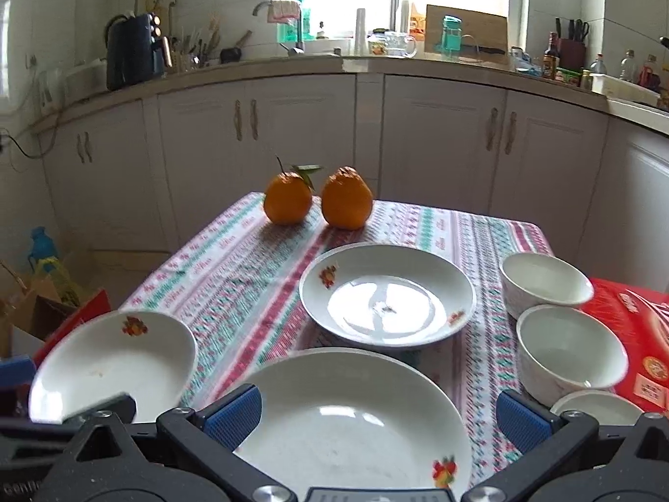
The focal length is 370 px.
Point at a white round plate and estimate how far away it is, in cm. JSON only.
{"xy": [377, 295], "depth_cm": 41.7}
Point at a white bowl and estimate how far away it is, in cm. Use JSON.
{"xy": [532, 277], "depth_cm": 41.9}
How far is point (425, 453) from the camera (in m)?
0.245
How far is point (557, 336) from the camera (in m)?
0.329
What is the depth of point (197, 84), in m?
0.969
